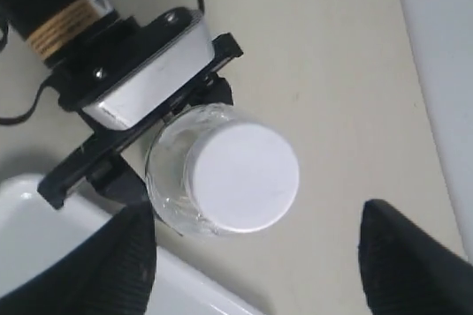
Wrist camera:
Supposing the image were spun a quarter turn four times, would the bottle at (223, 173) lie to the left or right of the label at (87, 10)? right
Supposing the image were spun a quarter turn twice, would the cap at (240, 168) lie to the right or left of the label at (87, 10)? left
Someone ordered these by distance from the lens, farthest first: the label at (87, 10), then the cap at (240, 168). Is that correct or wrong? correct
